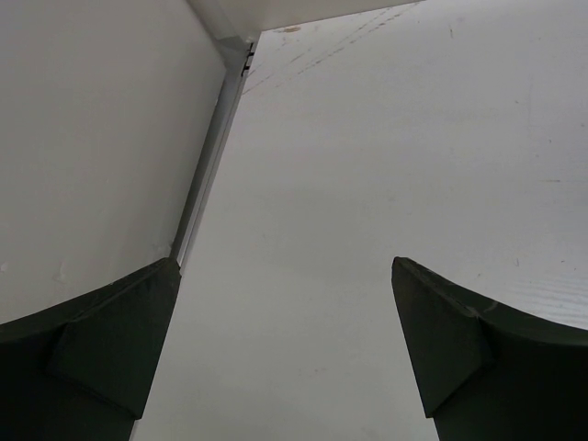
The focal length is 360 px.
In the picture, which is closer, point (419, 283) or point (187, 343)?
point (419, 283)

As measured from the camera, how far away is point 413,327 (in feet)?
0.403

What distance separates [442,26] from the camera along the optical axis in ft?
1.478

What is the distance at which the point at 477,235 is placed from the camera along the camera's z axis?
1.123 feet

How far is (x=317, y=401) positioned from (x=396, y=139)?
0.293 meters

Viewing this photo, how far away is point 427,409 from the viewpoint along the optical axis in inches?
4.37

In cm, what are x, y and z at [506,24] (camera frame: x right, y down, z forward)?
(24.6, -23.5, 41.6)

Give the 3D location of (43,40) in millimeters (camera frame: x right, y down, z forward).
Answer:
(-264, -192, 371)

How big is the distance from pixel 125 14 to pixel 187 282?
0.356m

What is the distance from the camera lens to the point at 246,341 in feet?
1.282

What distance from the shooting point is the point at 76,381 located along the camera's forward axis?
84mm

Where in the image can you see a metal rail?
[207, 165]

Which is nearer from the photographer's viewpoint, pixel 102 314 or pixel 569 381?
pixel 569 381

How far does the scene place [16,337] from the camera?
70 mm

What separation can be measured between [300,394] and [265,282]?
124mm

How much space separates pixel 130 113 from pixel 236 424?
1.321ft

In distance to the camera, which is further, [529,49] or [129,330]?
[529,49]

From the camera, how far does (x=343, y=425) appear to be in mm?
324
